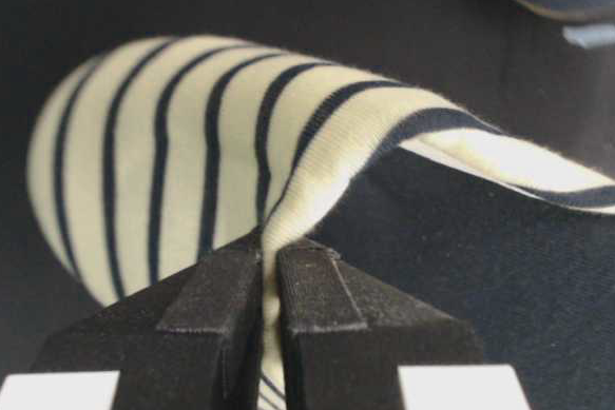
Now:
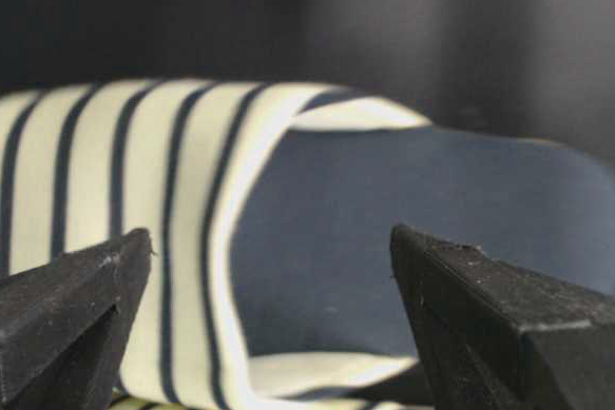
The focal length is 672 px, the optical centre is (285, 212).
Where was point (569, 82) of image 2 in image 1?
out of view
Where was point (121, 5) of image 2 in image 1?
out of view
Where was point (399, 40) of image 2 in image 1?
out of view
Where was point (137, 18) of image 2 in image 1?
out of view
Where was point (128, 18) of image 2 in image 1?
out of view
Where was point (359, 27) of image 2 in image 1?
out of view
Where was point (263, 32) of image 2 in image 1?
out of view
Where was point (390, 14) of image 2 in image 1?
out of view
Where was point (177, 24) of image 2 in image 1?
out of view
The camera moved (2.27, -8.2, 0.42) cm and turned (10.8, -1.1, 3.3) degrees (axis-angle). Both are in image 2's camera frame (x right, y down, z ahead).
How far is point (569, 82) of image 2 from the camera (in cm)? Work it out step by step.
Match in image 1: out of view, so can't triangulate
Depth by eye ~ 23.7 cm
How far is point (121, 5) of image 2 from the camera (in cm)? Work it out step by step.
Match in image 1: out of view, so can't triangulate
Depth by eye ~ 23.8 cm
